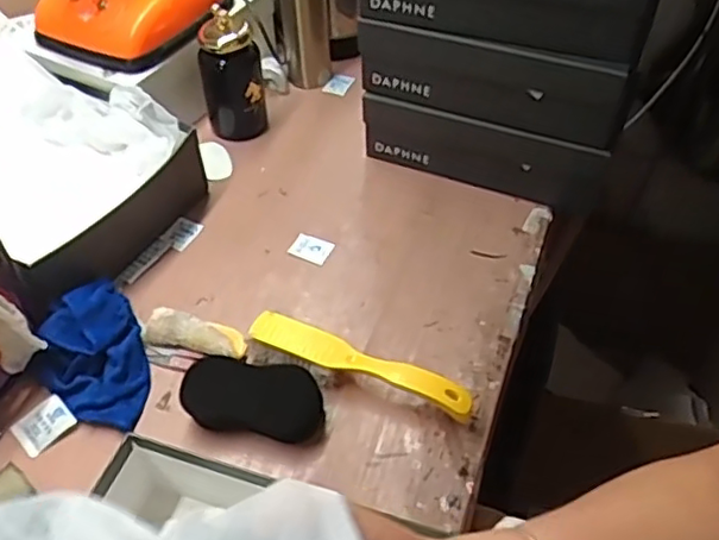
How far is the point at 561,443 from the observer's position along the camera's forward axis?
3.342ft

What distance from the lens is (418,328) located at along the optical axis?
75.8cm

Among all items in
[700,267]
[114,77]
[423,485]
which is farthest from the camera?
[700,267]

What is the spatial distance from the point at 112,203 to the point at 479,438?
0.493 metres

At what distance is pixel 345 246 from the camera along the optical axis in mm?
851

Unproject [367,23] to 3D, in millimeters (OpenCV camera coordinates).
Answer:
(9, -276, 818)

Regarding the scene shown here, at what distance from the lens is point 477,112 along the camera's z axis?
0.834 meters

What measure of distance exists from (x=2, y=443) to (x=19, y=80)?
1.482ft

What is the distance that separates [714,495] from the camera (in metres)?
0.395

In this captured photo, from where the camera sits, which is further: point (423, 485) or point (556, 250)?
point (556, 250)

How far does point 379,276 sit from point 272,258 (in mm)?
125

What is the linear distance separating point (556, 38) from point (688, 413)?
822mm

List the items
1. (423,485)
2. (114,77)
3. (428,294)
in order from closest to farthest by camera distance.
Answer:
(423,485) → (428,294) → (114,77)

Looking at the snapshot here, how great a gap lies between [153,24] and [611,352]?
101.1 cm

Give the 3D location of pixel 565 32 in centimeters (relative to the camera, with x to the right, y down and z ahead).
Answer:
(20.9, -24.0, 74.2)

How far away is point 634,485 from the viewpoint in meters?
0.416

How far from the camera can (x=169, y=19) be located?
93.2 cm

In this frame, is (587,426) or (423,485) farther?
(587,426)

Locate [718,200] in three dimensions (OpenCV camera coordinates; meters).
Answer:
(0.564, -0.109, 1.148)

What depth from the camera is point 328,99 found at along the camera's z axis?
1.052m

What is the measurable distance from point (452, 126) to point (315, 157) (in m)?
0.191

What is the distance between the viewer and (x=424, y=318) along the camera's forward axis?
0.766 metres

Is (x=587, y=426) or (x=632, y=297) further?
(x=632, y=297)
